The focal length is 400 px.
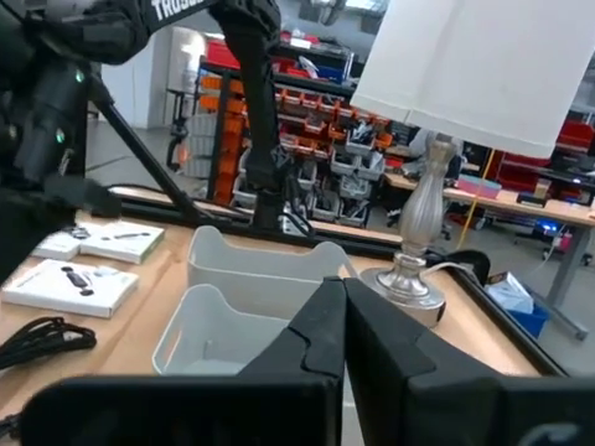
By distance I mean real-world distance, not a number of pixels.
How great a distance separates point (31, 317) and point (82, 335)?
0.078 m

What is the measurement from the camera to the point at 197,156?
2799 mm

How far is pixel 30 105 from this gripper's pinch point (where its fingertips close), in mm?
328

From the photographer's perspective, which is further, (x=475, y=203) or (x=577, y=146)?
(x=577, y=146)

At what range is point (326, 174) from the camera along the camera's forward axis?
2.344 metres

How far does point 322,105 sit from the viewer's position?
2272 mm

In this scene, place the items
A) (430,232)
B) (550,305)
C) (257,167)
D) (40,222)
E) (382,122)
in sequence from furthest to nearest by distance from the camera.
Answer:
(550,305) → (382,122) → (257,167) → (430,232) → (40,222)

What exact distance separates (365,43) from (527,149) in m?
4.394

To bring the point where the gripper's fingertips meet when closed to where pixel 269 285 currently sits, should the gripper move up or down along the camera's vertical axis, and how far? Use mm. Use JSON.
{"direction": "down", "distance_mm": 47}

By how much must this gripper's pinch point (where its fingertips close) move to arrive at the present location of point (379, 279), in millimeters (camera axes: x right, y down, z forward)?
(110, 64, 481)

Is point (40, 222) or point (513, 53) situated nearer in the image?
point (40, 222)

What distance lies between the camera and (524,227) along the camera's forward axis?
4.161 metres

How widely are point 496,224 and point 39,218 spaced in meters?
4.588

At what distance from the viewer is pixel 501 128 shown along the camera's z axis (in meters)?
0.418

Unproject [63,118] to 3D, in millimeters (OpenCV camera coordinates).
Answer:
(-194, -87, 335)

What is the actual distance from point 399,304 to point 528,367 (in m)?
0.174

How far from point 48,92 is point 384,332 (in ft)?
1.184

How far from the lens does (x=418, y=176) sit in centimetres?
257.5

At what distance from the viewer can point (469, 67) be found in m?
0.416

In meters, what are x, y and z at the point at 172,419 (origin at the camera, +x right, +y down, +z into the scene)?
(-0.011, 0.017, 0.035)

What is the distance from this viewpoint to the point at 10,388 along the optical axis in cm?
32.5

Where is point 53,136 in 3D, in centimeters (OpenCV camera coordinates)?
(-19.6, -6.9, 32.3)

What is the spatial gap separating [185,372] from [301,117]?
211.0 cm

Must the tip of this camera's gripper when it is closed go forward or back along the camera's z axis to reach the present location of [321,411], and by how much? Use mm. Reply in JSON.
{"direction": "back", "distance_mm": 74}

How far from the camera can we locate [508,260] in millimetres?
3547

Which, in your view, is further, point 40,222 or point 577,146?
point 577,146

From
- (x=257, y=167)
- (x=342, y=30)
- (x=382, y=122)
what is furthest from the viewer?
(x=342, y=30)
